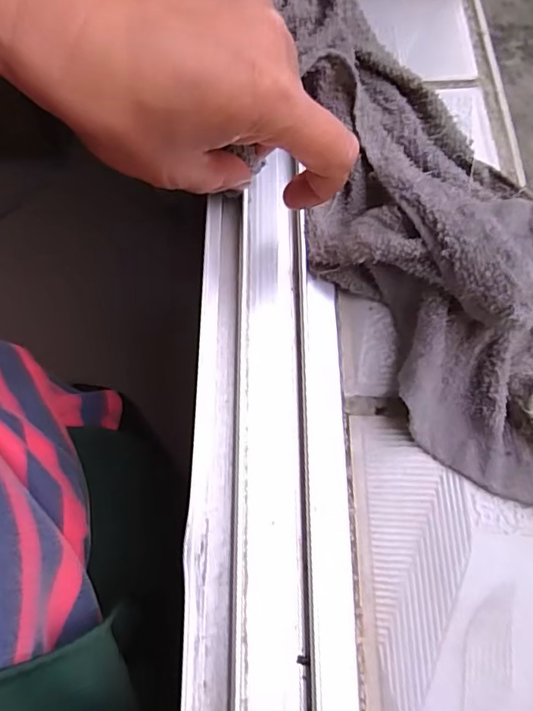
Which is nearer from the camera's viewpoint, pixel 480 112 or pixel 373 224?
pixel 373 224

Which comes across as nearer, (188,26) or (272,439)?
(188,26)

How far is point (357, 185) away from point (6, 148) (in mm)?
1322

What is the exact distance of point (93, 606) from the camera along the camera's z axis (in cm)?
24.6

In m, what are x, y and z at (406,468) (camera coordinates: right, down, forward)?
(0.065, 0.051, 0.270)

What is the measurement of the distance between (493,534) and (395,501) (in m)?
0.042

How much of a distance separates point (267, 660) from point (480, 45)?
0.376 m

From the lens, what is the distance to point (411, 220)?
0.257 meters

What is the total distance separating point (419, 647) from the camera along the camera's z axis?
0.247 meters

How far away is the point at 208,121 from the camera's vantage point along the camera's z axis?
184mm

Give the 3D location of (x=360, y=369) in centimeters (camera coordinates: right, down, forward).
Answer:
(4.7, 0.5, 28.6)

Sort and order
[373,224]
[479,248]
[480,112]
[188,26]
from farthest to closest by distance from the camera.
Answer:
[480,112] > [373,224] > [479,248] > [188,26]

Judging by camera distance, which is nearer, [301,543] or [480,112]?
[301,543]

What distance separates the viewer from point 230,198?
28.2 cm

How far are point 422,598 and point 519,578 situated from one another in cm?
4.2

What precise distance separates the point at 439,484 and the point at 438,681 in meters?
0.076

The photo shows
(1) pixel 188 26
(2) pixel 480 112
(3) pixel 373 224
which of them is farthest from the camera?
(2) pixel 480 112

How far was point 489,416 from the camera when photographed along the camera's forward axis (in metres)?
0.267

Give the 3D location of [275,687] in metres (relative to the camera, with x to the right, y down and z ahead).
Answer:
(0.002, 0.127, 0.229)

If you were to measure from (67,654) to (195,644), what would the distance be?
4.8cm

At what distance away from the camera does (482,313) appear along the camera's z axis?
0.804 feet

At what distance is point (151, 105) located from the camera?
0.575 feet

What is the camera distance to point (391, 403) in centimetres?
28.1
